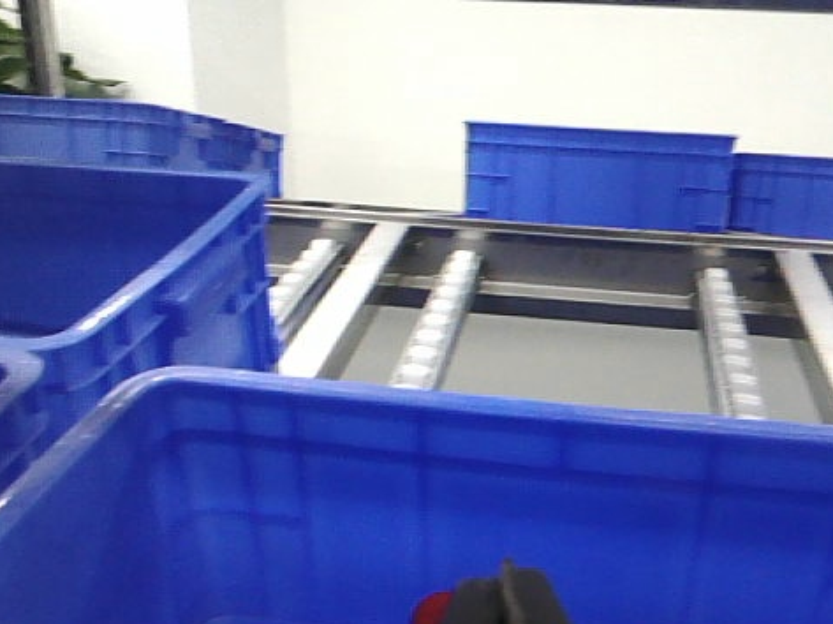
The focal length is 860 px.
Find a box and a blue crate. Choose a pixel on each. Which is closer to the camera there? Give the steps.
Box: at (108, 272), depth ≈ 77.4 cm
Blue crate: at (538, 175), depth ≈ 143.3 cm
Depths: 77.4 < 143.3
Closer: box
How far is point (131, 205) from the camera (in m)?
0.741
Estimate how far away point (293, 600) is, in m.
0.493
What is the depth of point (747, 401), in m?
0.773
